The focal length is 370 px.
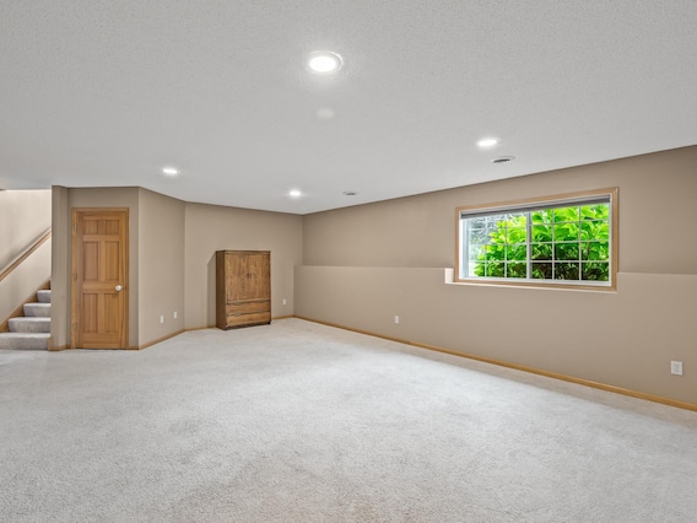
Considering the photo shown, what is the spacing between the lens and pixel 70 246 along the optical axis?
4898mm

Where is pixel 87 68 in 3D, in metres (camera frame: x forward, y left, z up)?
(1.86, 1.35, 1.00)

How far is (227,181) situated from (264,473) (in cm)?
351

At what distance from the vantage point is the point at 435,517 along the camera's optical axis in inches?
69.6

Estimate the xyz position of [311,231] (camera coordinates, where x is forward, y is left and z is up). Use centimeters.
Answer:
(770, 79, 63)

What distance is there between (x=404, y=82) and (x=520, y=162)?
220 cm

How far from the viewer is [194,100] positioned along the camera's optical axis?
2265 millimetres

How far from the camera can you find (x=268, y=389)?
3.46 metres

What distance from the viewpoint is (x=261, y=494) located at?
6.25ft

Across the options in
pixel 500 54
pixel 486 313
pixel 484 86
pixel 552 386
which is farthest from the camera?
pixel 486 313

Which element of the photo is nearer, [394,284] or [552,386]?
[552,386]

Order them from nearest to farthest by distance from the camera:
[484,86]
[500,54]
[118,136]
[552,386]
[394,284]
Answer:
[500,54], [484,86], [118,136], [552,386], [394,284]

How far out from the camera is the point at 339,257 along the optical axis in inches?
278

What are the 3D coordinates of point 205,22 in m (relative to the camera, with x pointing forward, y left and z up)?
(1.53, 0.60, 1.01)

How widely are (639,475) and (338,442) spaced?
69.0 inches

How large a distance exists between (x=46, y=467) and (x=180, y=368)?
6.56ft

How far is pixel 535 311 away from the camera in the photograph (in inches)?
163

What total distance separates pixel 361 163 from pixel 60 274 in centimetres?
429

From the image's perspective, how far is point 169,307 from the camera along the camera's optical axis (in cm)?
577

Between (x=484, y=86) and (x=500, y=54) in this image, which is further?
(x=484, y=86)

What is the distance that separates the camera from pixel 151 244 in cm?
531

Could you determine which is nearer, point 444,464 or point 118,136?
point 444,464

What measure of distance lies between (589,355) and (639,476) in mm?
1761
